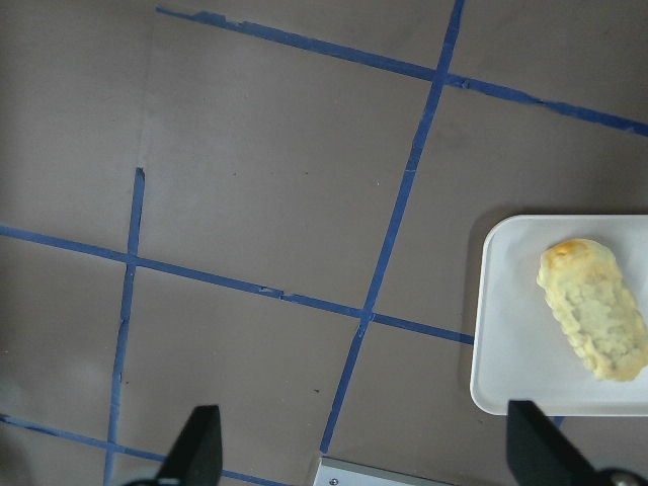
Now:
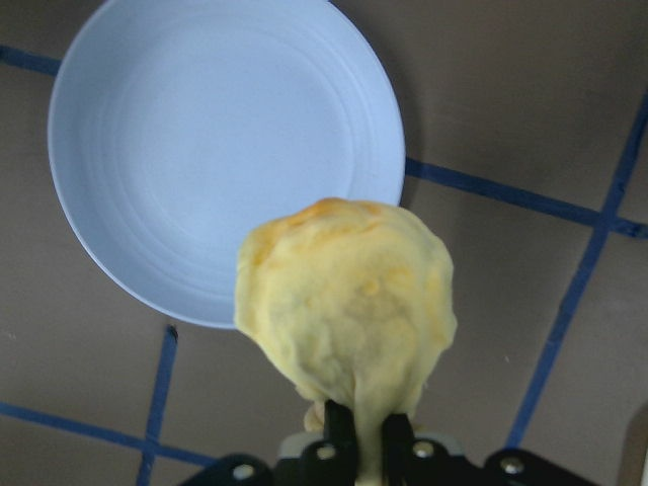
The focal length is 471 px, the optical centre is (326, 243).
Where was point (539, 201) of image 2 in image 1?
[391, 63]
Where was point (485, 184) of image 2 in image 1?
[352, 51]
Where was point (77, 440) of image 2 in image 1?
[80, 257]
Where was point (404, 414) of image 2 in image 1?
on the gripper
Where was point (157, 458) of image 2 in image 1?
[137, 268]
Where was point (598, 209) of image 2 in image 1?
[434, 67]
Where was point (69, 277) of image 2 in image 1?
[66, 133]
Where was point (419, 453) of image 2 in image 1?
on the gripper
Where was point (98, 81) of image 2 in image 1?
out of view
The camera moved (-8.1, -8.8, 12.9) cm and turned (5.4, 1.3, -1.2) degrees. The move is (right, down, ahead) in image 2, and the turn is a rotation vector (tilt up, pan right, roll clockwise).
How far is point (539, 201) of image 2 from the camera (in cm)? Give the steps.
Match in image 1: (391, 63)
Lens distortion: small
Corrected for the turn = (391, 63) rotated by (-5.4, -1.3, 1.2) degrees = (382, 114)
Parallax in x = 382 − 539 = -157 px
Pixels from centre = 382 − 326 = 56 px
Depth = (focal length × move right − pixels from centre × move ahead) ÷ parallax = (471 × (-8.1) − 56 × 12.9) ÷ (-157) = (-3815.1 − 722.4) ÷ (-157) = -4537.5 ÷ (-157) = 28.9 cm
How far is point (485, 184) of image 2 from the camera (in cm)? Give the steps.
Match in image 1: (352, 51)
Lens distortion: small
Corrected for the turn = (352, 51) rotated by (-5.4, -1.3, 1.2) degrees = (344, 102)
Parallax in x = 344 − 485 = -141 px
Pixels from centre = 344 − 326 = 18 px
Depth = (focal length × move right − pixels from centre × move ahead) ÷ parallax = (471 × (-8.1) − 18 × 12.9) ÷ (-141) = (-3815.1 − 232.2) ÷ (-141) = -4047.3 ÷ (-141) = 28.7 cm
